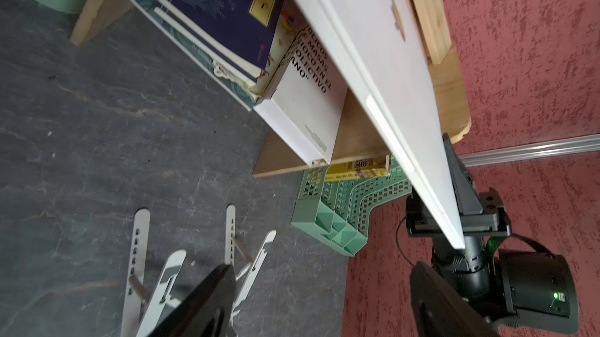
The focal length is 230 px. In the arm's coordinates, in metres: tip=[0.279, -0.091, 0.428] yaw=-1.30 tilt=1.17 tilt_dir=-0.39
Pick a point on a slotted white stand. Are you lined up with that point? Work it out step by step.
Slotted white stand: pixel (158, 301)
Spot straight below the gripper: (77, 244)
Gap right in the picture ≈ 0.079 m
Gap up in the picture ≈ -0.069 m
Picture right, in the arm's axes = (cos(yaw), sin(yaw)) = (cos(-1.30), sin(-1.30)) = (0.267, -0.964)
Picture up, in the arm's axes = (-sin(yaw), cos(yaw)) = (0.964, 0.267)
Move = gap right × picture right + gap up × picture up = 0.079 × (0.267, -0.964) + (-0.069) × (0.964, 0.267) = (-0.045, -0.095) m
Target = tip + move = (0.279, -0.091) + (-0.045, -0.095) = (0.234, -0.186) m
Distance to move = √((-0.045)² + (-0.095)²) = 0.105 m
Lined up (within 0.02 m)? 0.105 ≥ 0.02, so no
